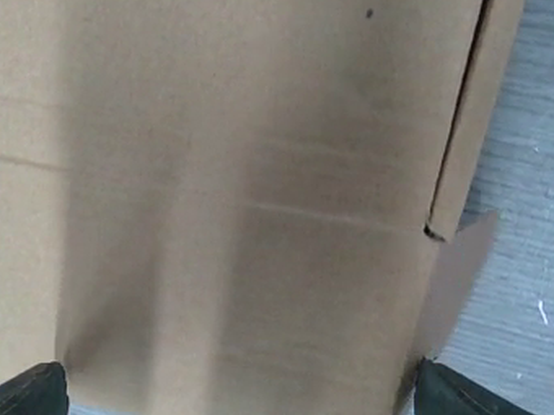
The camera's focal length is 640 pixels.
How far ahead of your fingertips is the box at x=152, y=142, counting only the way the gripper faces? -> 0.018 m.
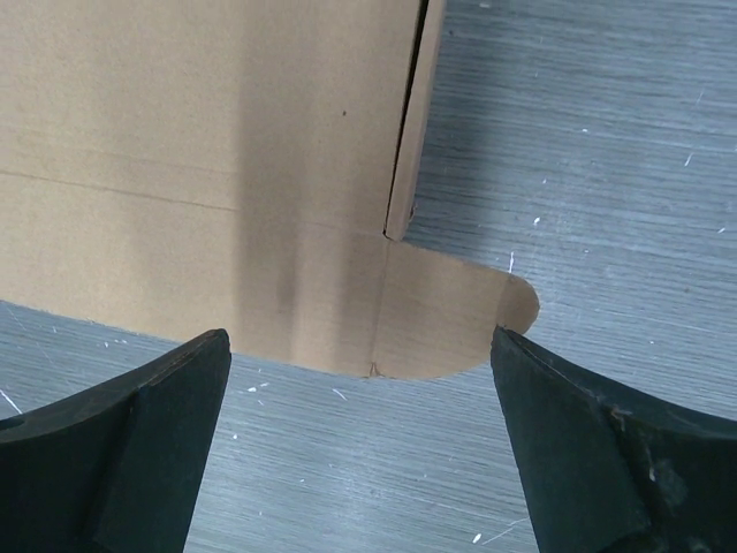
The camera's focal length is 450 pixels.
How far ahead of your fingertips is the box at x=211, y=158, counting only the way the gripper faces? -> 0.048 m.
